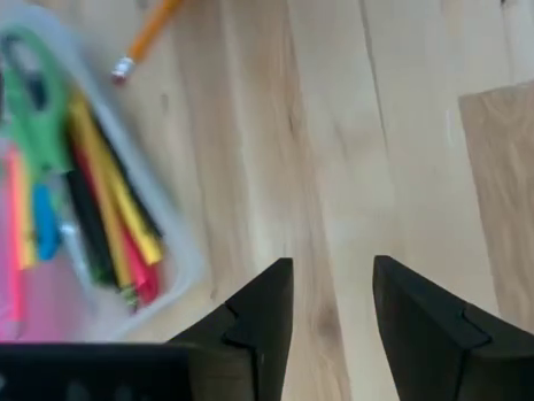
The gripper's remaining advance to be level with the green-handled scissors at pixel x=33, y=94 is 5.8 inches.
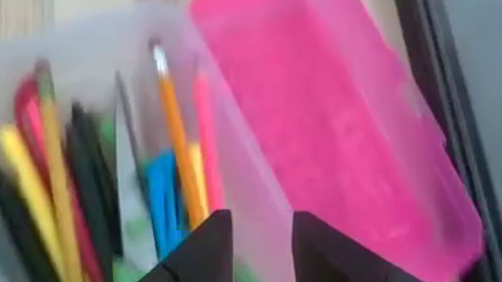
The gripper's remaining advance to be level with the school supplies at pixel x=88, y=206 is 2.8 inches.
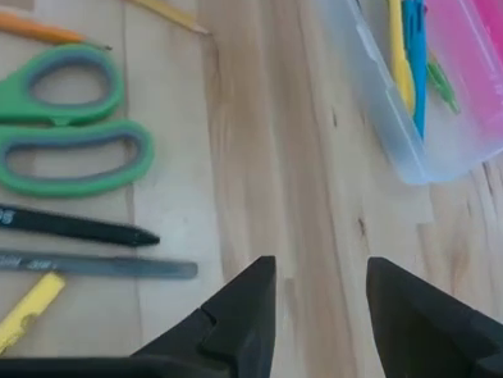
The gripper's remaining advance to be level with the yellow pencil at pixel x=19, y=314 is 1.8 inches.
